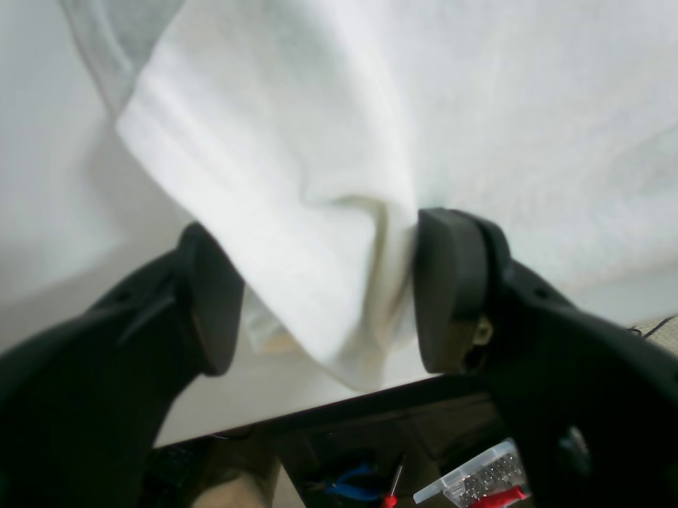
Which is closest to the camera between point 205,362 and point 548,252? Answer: point 205,362
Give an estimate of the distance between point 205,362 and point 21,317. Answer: 12.8 cm
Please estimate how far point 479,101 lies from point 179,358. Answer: 10.1 cm
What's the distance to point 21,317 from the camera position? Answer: 16.2 cm
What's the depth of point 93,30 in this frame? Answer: 10.5 cm
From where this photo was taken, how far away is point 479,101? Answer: 10.7 cm
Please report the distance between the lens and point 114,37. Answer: 10.2 cm
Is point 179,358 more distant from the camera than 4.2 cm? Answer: yes
